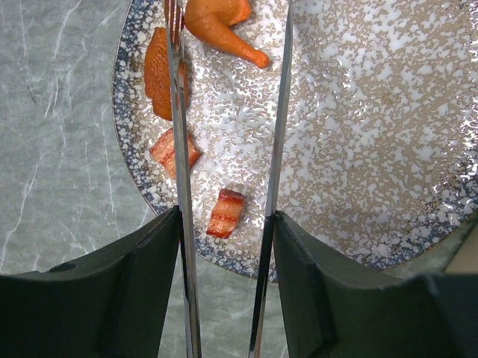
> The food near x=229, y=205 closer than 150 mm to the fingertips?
Yes.
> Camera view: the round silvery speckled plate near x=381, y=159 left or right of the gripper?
Right, judging by the image.
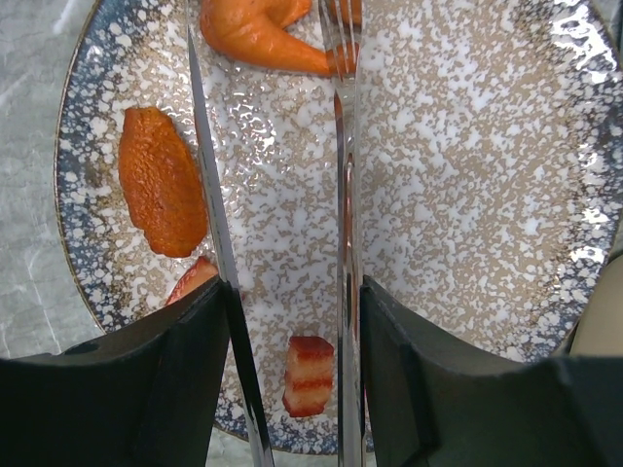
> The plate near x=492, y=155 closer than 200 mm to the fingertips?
Yes.
